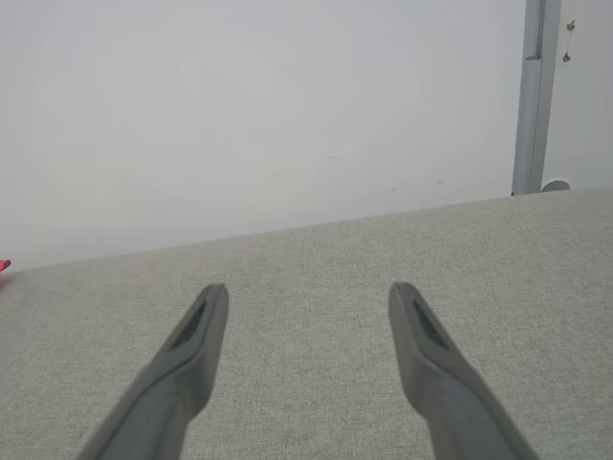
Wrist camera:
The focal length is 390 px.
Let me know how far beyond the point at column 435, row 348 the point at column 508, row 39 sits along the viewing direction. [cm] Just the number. 37.3
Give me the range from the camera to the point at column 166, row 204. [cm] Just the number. 57.6
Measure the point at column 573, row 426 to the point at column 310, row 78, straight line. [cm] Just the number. 42.4
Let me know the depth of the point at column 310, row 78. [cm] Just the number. 48.2
